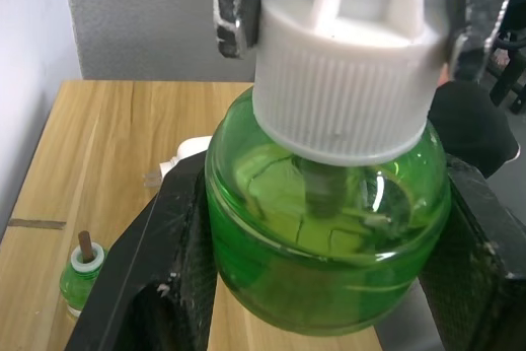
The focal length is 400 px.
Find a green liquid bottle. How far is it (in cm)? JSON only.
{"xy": [321, 243], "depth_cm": 5.9}
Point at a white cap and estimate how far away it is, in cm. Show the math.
Pixel: (355, 27)
Opposite edges: (262, 11), (447, 28)
Apparent size = sqrt((447 - 262)^2 + (28 - 11)^2) = 186 px
Physical size ≈ 2.5 cm
Distance = focal length * physical size / apparent size = 400 * 2.5 / 186 = 5.4 cm
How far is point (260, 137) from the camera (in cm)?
6.2
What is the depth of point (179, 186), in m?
0.070
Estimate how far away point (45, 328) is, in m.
0.293
